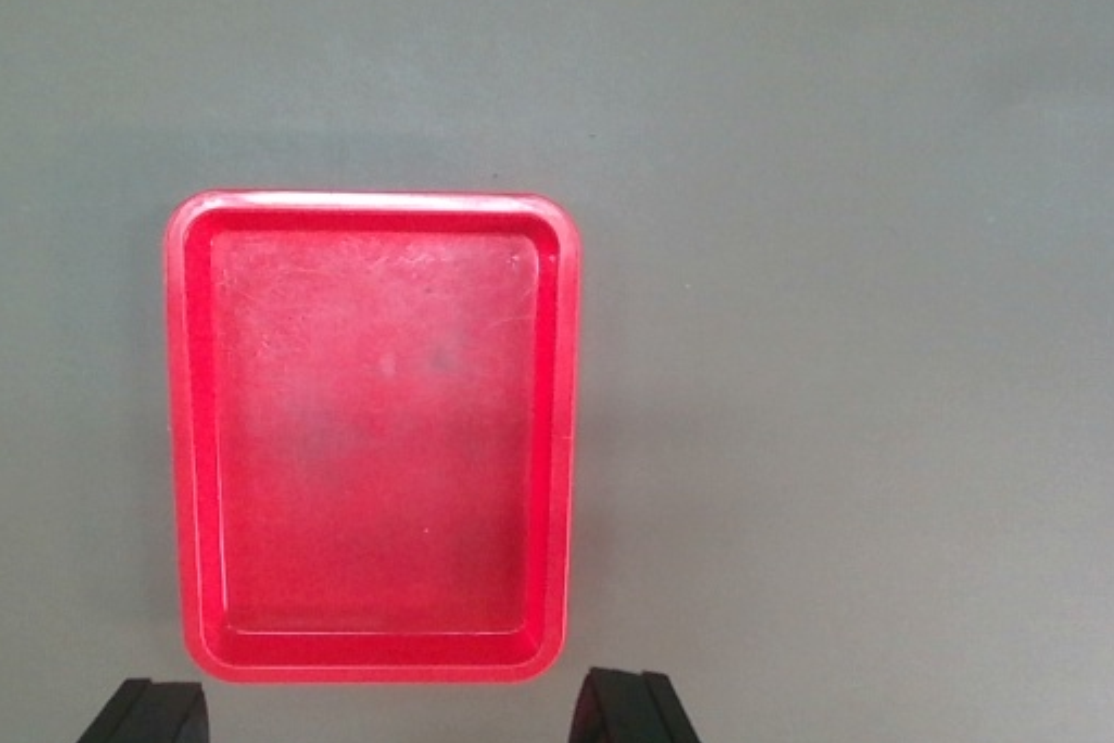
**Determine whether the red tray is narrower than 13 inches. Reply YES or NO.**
YES

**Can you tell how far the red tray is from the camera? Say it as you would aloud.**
twenty-two inches

